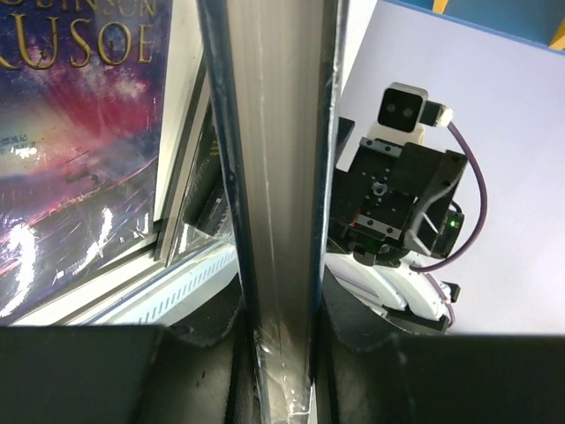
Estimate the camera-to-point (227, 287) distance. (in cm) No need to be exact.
approx. 10 cm
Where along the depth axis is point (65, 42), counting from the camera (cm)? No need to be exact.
approx. 15 cm
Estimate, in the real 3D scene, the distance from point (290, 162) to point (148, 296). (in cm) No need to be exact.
approx. 33 cm
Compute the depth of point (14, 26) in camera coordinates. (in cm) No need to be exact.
approx. 13 cm
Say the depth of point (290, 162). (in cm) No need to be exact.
approx. 7 cm
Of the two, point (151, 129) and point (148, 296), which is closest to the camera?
point (151, 129)
